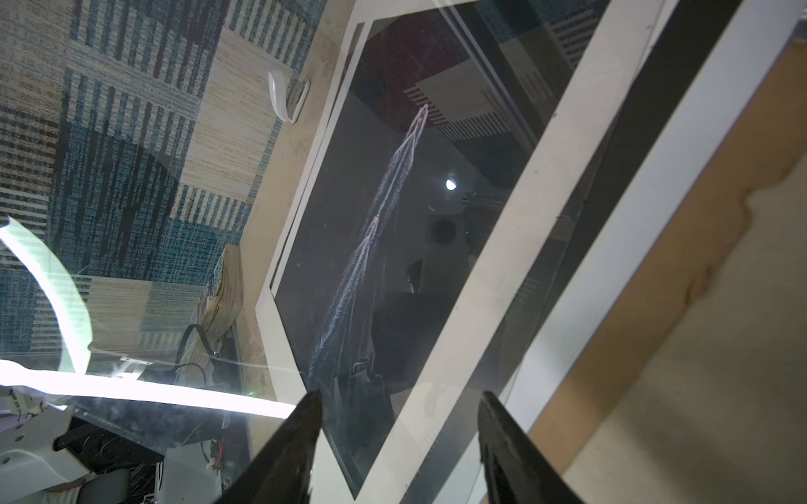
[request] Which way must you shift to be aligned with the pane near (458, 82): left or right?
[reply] right
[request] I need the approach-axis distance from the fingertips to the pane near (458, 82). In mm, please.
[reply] 150
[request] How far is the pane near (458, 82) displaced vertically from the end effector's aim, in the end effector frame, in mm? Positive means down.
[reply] -95
